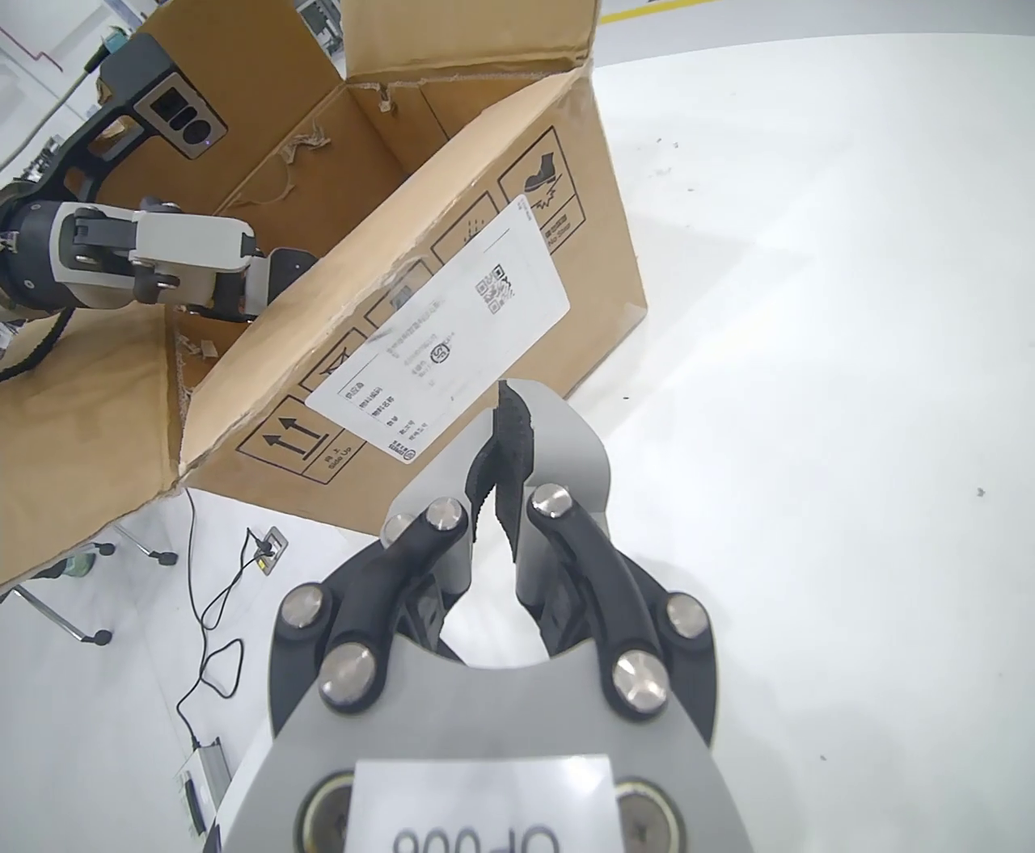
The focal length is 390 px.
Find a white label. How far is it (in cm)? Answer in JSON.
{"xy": [497, 297], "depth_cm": 18.3}
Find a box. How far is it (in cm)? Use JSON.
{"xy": [378, 170], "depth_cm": 33.8}
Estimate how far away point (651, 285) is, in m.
0.28
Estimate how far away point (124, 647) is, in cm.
138.4
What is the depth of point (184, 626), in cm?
126.7
